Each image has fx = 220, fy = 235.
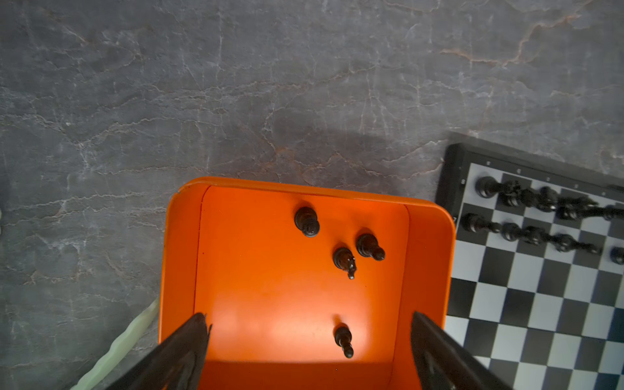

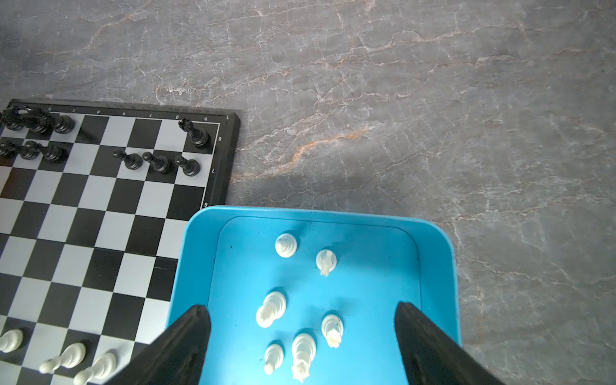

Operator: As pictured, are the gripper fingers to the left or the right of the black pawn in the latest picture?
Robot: right
